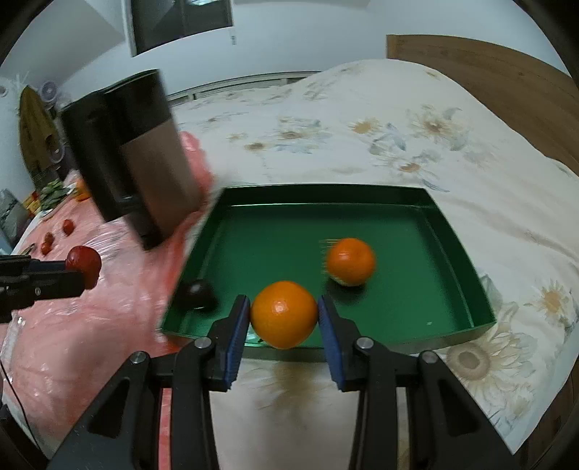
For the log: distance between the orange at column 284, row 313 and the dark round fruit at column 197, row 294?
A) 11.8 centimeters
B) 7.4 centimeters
A
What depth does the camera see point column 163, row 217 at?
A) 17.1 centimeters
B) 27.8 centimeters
B
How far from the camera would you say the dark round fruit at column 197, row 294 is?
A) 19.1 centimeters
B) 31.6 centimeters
A
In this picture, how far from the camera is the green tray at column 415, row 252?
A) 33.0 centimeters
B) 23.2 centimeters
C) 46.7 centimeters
B
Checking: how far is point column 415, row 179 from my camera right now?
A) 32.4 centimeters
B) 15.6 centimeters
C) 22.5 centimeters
A
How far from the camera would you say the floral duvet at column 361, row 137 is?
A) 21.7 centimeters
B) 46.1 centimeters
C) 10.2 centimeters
B
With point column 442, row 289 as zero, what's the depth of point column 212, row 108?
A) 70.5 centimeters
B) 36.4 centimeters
A
